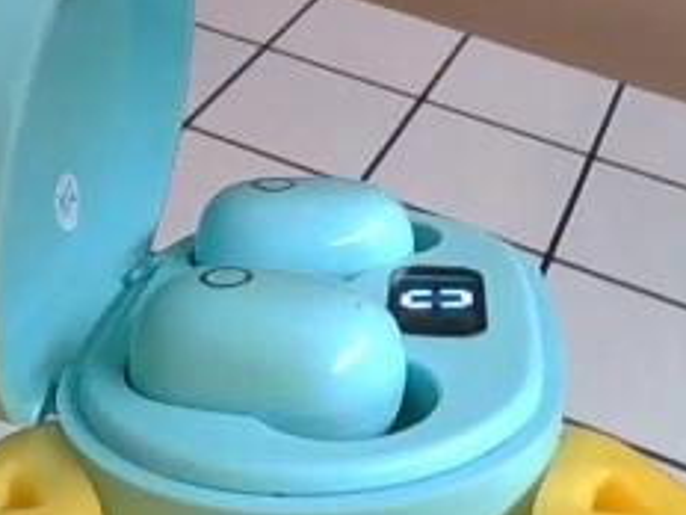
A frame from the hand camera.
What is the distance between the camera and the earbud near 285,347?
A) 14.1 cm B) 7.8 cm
B) 7.8 cm

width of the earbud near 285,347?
1.0 cm

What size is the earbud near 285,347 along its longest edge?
1.9 cm

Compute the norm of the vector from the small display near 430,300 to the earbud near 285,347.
1.9 cm

